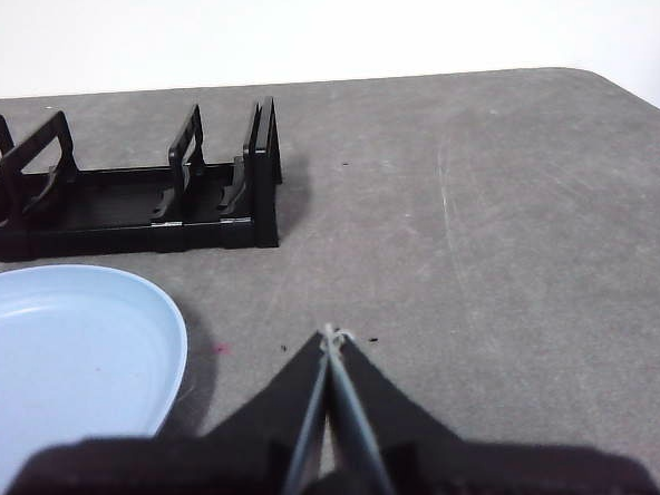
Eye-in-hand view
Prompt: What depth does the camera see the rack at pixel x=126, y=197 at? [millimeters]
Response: 433 mm

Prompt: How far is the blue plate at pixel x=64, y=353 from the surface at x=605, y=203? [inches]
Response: 16.0 in

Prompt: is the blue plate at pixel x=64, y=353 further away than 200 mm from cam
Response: yes

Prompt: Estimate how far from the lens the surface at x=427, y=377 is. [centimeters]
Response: 26.8 cm

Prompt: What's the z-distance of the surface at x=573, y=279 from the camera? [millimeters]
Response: 331 mm

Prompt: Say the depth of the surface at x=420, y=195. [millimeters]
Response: 432 mm

